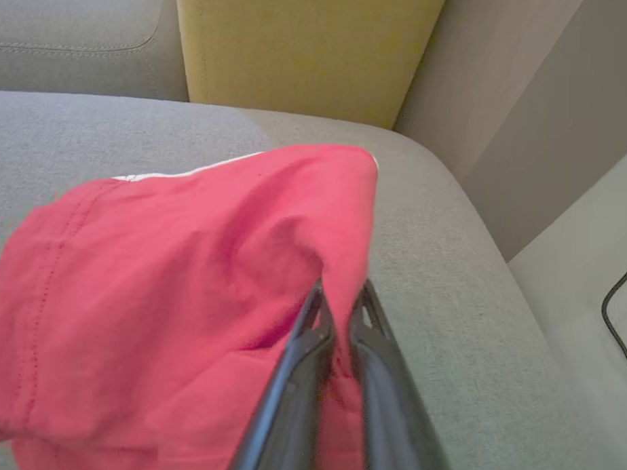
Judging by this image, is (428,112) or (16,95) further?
(428,112)

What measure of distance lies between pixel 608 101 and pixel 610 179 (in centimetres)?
15.5

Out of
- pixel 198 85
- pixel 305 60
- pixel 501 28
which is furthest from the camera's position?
pixel 198 85

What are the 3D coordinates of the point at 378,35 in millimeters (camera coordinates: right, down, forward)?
(80, -241, 413)

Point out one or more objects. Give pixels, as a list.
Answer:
- black cable [605, 307]
- garment [174, 286]

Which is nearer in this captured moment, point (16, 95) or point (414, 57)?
point (16, 95)

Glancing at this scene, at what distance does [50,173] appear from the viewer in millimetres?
236

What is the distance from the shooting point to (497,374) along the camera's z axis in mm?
206

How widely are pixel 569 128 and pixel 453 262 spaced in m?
0.244

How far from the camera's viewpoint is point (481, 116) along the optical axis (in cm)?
37.9

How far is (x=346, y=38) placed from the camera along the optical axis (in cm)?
40.9

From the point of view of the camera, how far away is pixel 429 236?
0.937 feet

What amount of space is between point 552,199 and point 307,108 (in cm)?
37.7

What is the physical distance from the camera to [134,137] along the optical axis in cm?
28.2

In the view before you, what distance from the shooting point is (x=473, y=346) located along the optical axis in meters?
0.217

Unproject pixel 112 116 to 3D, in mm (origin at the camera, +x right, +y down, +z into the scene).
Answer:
(-168, -99, 296)

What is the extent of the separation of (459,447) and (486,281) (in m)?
0.137

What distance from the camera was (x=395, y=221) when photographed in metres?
0.288
